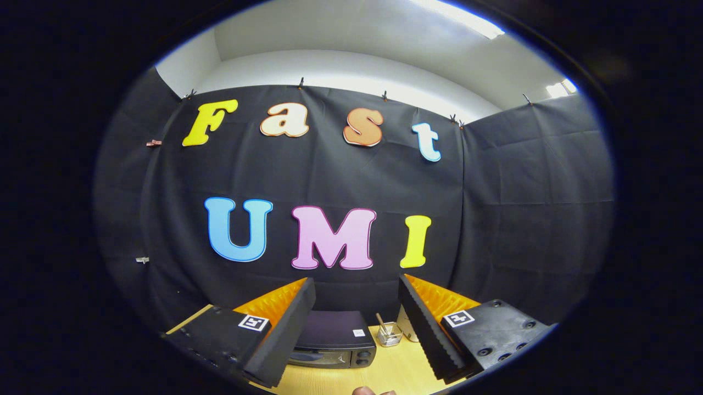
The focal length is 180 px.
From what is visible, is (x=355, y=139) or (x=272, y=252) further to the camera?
(x=355, y=139)

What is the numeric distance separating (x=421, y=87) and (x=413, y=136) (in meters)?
0.66

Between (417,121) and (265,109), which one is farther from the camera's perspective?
(417,121)

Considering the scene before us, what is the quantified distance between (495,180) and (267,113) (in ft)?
4.51

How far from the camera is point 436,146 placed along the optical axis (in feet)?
3.31

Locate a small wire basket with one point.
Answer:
(389, 334)

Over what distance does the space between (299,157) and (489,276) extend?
128.4 cm

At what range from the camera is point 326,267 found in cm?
77.0

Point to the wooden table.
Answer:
(392, 367)

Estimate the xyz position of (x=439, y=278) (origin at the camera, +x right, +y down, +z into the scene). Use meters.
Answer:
(0.505, 0.518, 0.925)

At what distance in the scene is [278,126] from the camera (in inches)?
29.29

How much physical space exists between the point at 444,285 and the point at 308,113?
1390mm

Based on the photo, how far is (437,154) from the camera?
0.99 meters

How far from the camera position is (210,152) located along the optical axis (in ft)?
2.12

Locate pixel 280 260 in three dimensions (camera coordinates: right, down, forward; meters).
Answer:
(-0.335, 0.288, 0.720)

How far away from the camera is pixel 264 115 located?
73.2 cm

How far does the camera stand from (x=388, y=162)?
2.960 ft

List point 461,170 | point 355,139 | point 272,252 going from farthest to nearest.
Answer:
point 461,170, point 355,139, point 272,252

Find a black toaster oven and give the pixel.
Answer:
(335,339)

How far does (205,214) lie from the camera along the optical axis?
0.63 m
